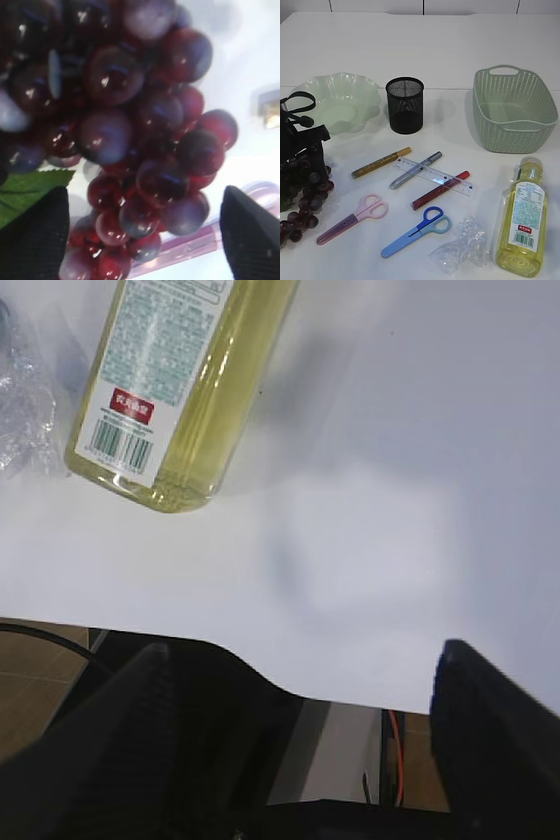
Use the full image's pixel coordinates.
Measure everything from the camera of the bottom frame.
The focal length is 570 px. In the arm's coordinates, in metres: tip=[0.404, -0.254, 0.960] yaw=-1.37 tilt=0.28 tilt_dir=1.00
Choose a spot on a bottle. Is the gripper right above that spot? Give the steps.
Bottle: at (181, 384)
Going straight down, the gripper lands at: (365, 512)
Error right in the picture ~ -0.070 m
Error up in the picture ~ 0.060 m
Picture right, in the arm's axes = (cos(yaw), sin(yaw)) = (cos(-1.37), sin(-1.37)) = (0.199, -0.980)
Picture up, in the arm's axes = (-sin(yaw), cos(yaw)) = (0.980, 0.199)
Move = error right * picture right + error up * picture up = -0.070 * (0.199, -0.980) + 0.060 * (0.980, 0.199) = (0.045, 0.081) m
Target = tip + move = (0.404, -0.254) + (0.045, 0.081) = (0.449, -0.173) m
Distance to move = sqrt(0.045**2 + 0.081**2) = 0.093 m
Lined up (within 0.02 m)? 0.093 >= 0.02, so no
